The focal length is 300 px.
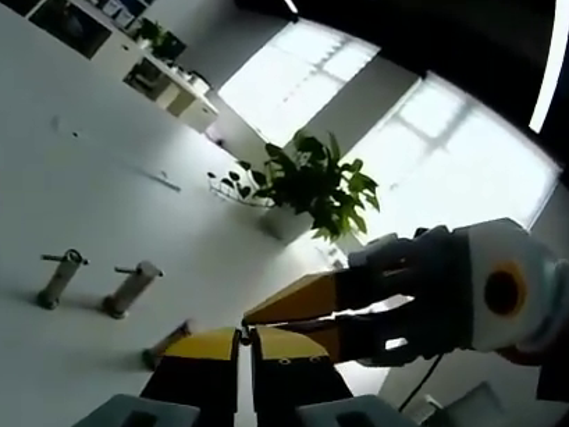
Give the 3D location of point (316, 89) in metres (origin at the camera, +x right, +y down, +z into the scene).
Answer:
(0.443, -1.557, 3.506)

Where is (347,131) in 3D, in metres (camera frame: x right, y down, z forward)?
(0.665, -0.835, 2.929)

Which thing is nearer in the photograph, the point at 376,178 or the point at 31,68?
the point at 31,68

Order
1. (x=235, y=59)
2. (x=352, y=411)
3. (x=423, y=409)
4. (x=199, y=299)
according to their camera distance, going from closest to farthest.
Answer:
(x=352, y=411)
(x=199, y=299)
(x=423, y=409)
(x=235, y=59)

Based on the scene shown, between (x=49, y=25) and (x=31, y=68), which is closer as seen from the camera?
(x=31, y=68)

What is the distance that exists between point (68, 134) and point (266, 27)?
16.581 ft

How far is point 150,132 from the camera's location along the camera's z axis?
2.321ft

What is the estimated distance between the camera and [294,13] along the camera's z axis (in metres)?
3.958

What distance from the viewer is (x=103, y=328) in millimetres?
205

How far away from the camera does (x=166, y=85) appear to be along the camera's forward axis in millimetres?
3305

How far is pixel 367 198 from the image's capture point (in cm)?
89.0

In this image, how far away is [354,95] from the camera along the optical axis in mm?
3015

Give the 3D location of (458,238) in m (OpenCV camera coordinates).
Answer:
(0.105, 0.016, 0.154)

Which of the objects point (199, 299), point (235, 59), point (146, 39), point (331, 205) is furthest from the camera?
point (235, 59)

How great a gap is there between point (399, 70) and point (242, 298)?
10.763ft

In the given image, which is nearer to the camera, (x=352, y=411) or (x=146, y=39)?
(x=352, y=411)

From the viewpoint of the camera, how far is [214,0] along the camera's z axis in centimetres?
442.8

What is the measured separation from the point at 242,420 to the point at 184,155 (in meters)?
0.717

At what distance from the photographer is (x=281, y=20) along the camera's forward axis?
4.257m

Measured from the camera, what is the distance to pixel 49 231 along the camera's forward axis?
0.220 metres

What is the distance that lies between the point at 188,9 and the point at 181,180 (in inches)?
209.72

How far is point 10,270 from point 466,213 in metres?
2.785

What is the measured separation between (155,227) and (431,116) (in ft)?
9.851
